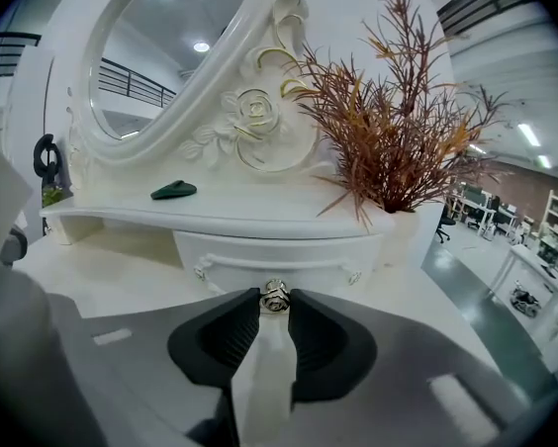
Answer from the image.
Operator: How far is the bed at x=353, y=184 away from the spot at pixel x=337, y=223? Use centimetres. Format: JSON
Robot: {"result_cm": null}
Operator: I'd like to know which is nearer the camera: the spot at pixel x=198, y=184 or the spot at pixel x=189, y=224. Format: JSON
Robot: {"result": "spot at pixel x=189, y=224"}
